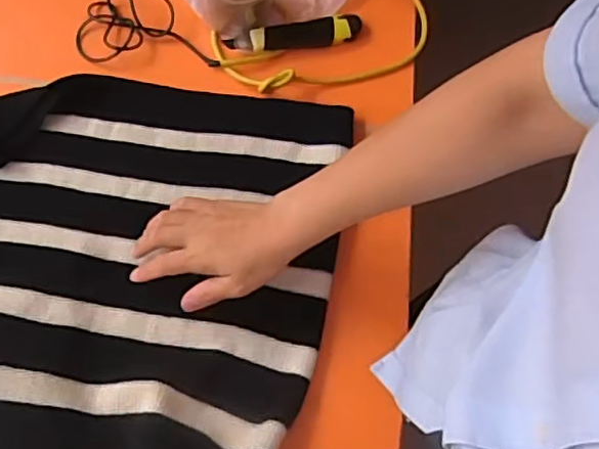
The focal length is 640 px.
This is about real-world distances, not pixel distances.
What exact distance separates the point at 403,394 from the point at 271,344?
0.487 ft

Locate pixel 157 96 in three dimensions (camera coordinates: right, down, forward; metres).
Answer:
(-0.166, -0.149, 0.710)

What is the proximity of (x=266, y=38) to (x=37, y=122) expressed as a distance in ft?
0.943

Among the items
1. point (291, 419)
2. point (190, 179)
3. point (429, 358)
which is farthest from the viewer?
point (190, 179)

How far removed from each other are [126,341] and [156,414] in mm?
75

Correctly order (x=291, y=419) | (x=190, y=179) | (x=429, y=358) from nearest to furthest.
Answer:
(x=429, y=358) → (x=291, y=419) → (x=190, y=179)

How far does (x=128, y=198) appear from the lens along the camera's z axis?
0.664m

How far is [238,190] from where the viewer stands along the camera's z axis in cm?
67.9

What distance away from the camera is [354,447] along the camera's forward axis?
0.603 metres

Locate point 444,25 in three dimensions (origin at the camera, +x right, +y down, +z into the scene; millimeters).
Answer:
(444, -621, 1955)

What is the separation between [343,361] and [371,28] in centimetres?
40.7

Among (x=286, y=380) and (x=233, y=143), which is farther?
(x=233, y=143)

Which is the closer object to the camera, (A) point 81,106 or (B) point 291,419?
(B) point 291,419

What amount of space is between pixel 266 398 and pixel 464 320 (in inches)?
8.42

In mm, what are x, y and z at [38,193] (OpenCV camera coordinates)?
(-279, -32, 652)

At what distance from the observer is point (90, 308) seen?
2.022ft

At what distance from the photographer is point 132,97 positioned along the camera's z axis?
2.298 feet

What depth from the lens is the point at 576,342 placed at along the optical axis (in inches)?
12.85

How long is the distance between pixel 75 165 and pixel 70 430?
262mm

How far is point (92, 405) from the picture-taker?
1.920 ft

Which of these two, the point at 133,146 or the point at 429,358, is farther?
the point at 133,146

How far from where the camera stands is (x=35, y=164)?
2.166 feet

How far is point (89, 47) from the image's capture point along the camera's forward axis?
0.720m
